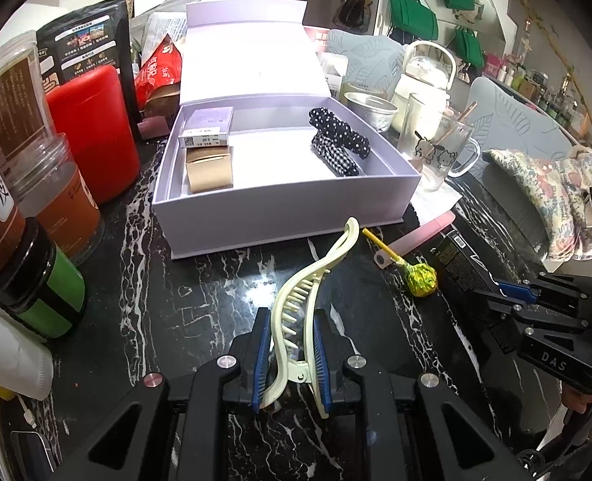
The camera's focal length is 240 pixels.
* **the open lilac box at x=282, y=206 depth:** 176 millimetres
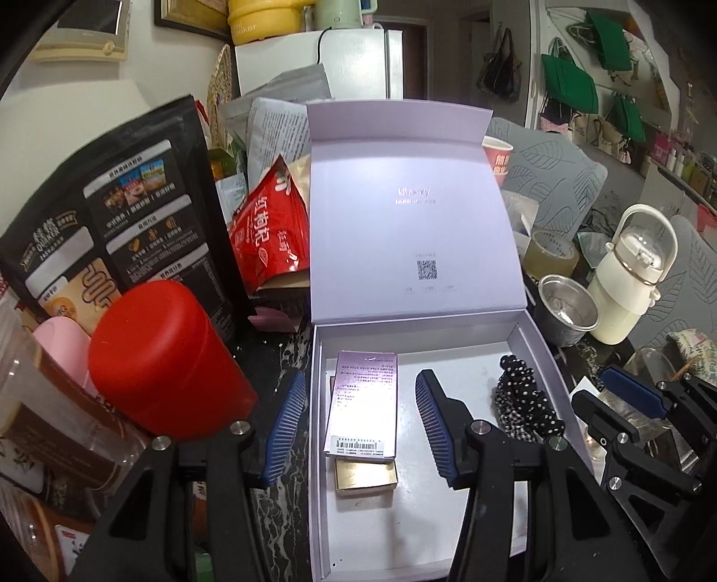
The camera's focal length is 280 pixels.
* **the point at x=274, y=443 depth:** 74 millimetres
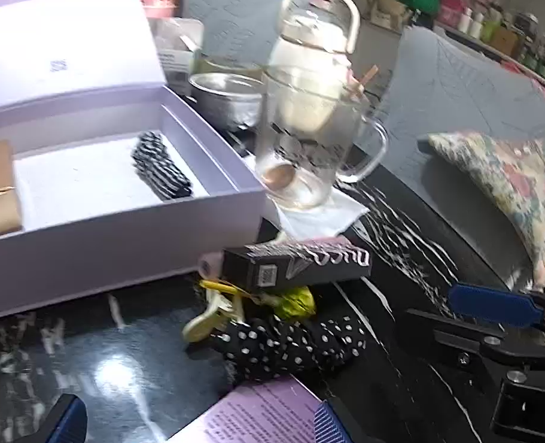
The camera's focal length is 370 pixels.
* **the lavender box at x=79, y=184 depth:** 286 millimetres
